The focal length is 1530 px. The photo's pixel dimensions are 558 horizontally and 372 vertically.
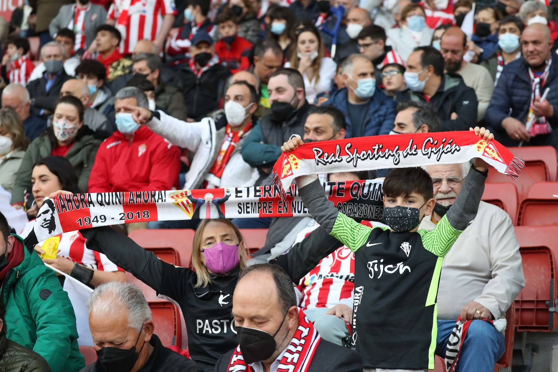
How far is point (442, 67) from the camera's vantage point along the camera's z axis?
14195 millimetres

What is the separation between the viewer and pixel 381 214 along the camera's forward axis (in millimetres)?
8359

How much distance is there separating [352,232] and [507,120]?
623cm

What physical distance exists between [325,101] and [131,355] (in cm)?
837

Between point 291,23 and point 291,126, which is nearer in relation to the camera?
point 291,126

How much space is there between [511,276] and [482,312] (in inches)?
22.5

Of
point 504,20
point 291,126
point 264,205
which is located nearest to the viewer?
point 264,205

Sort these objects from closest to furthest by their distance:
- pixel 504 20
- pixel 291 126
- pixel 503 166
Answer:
pixel 503 166 < pixel 291 126 < pixel 504 20

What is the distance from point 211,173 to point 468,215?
22.1ft

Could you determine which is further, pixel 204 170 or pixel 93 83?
pixel 93 83

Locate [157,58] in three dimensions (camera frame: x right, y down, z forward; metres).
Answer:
(-1.38, -1.45, 17.37)

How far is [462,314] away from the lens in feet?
27.1

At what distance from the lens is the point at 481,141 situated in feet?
24.1

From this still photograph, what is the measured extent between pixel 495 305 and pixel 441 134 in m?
1.10

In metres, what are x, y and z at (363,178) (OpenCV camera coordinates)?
(0.55, -0.05, 9.98)

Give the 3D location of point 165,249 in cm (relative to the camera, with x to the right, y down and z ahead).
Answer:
(-80, 45, 1076)

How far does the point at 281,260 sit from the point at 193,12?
1379cm

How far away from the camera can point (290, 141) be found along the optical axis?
26.0ft

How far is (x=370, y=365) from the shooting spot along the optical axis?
7164 millimetres

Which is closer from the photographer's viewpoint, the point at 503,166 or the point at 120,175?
the point at 503,166

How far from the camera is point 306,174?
7914 millimetres

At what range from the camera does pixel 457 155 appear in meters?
7.51

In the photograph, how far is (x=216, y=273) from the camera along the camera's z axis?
8172 mm
